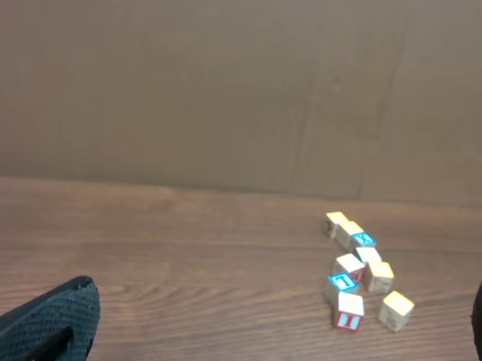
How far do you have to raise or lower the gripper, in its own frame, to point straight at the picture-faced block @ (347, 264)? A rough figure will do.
27 centimetres down.
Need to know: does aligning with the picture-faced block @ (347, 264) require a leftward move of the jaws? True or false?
False
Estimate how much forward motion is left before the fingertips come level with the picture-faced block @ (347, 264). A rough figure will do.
Roughly 32 centimetres.
